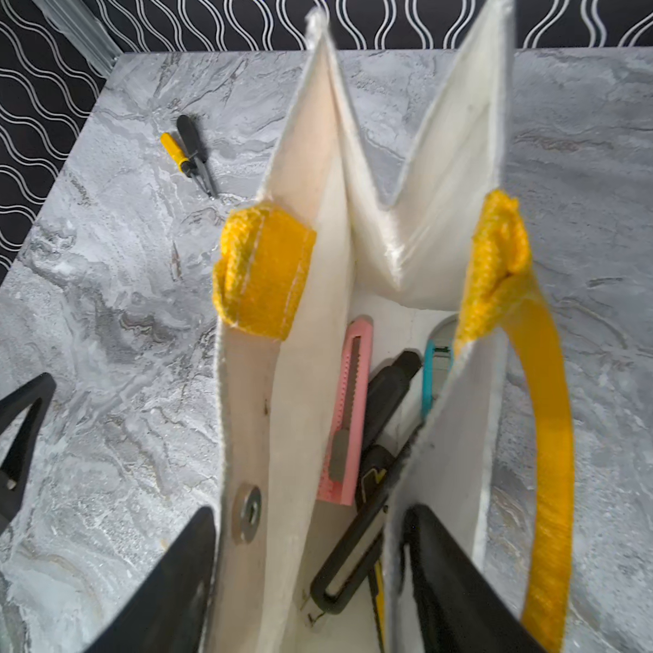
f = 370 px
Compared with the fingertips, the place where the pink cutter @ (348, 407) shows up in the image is higher.
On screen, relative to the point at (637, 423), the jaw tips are lower.
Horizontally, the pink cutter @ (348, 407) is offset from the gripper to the right.
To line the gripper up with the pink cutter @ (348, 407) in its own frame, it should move 23 millimeters right and 89 millimeters down.
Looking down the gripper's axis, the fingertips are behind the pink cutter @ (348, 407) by 156 millimeters.
